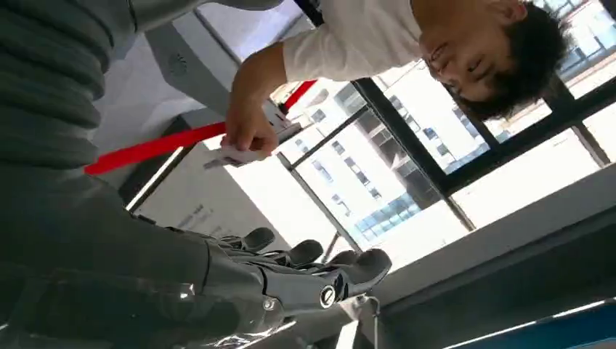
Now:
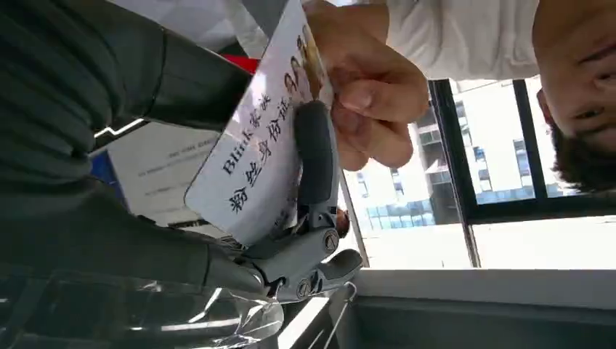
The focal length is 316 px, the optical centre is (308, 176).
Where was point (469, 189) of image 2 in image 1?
[434, 166]
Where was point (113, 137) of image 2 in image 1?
hidden
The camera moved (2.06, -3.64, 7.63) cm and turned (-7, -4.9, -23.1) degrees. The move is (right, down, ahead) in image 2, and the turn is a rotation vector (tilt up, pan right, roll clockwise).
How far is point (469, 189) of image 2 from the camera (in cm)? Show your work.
In image 1: (434, 166)
Lens distortion: small
Without the rotation = (434, 166) rotated by (7, 4.9, 23.1) degrees = (467, 185)
Parallax in y = 185 - 189 = -4 px, too small to triangulate
Depth by eye ≈ 344.1 cm
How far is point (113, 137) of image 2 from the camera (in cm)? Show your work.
In image 1: hidden, so can't triangulate
Depth by eye ≈ 459.0 cm
